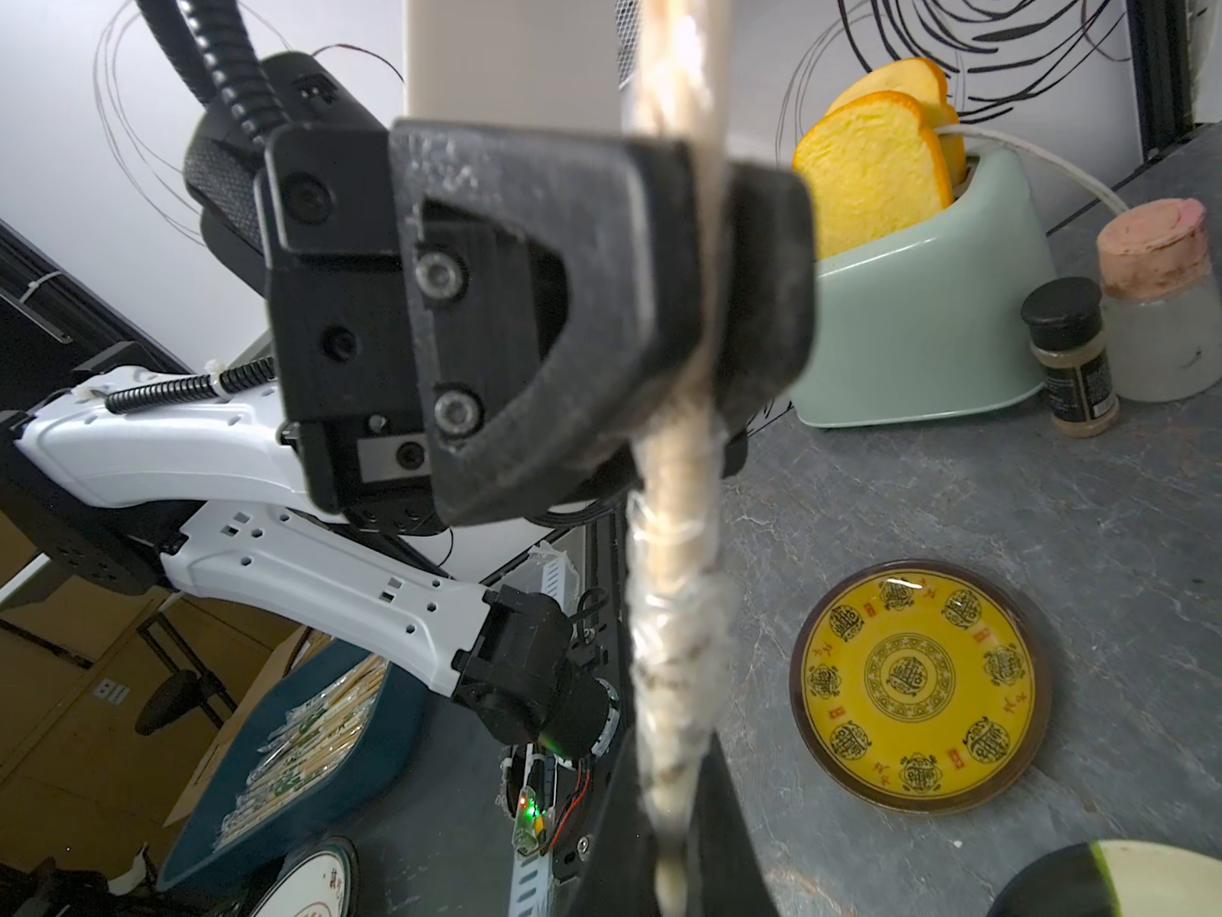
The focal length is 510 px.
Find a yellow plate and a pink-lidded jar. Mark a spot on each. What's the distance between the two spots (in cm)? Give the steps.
Yellow plate: at (919, 673), depth ≈ 32.5 cm
Pink-lidded jar: at (1168, 345), depth ≈ 32.5 cm
Offset in the image plane ≈ 25.1 cm
Depth offset = 32.5 − 32.5 = 0.0 cm
Straight-line distance = √(offset in the image plane² + depth offset²) = √(25.1² + 0.0²) = 25.1 cm
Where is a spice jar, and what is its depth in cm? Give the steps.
Position in the image: (1061, 307)
Edge pixels: (1056, 279), (1082, 436)
Apparent span = √((1082 − 1056)² + (436 − 279)²) = 159 px
True span ≈ 10.8 cm
Distance = focal length × true span / apparent span = 510 × 10.8 / 159 = 34.6 cm
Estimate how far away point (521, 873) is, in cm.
39.7
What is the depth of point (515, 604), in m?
0.390
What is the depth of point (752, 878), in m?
0.061
